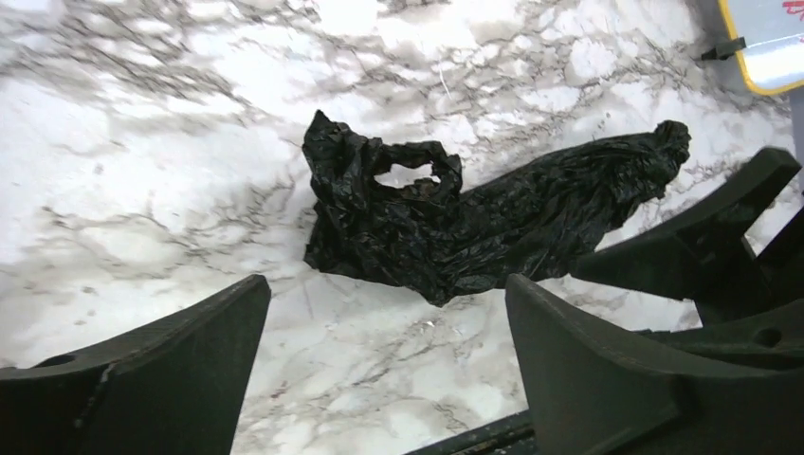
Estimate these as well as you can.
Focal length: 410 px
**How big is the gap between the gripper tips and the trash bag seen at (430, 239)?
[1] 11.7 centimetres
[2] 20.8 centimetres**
[1] 11.7 centimetres

